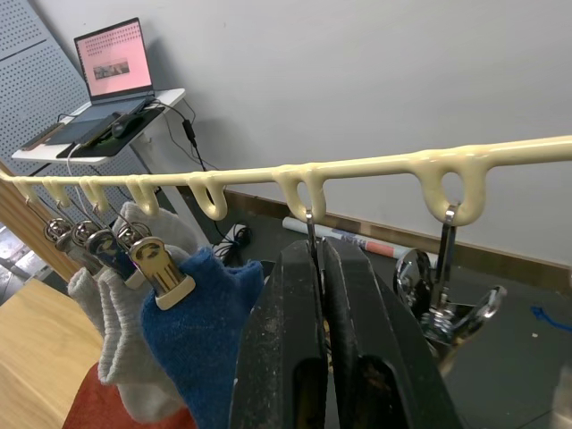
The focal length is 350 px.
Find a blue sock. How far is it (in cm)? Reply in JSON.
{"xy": [193, 337], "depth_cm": 13.6}
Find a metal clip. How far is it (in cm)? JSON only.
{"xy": [159, 277], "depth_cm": 13.6}
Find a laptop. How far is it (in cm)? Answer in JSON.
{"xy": [112, 54], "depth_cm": 108.8}
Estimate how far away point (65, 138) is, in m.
1.041
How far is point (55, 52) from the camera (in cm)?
133.4
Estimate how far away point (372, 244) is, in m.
1.137
